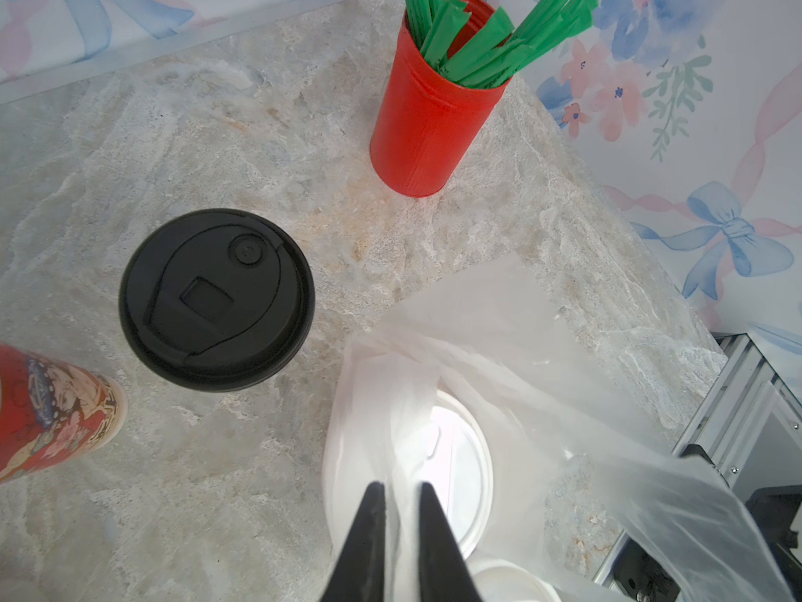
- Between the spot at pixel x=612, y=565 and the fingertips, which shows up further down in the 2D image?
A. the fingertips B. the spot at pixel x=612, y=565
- B
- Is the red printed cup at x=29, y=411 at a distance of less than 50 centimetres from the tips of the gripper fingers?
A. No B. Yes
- B
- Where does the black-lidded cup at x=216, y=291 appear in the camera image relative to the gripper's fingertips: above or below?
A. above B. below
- A
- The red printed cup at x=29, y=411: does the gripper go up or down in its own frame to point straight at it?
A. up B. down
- B
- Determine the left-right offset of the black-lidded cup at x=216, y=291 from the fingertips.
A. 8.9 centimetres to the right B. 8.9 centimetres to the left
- B
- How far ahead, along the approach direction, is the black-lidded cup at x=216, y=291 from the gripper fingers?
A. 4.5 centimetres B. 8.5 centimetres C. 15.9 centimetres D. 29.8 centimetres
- B
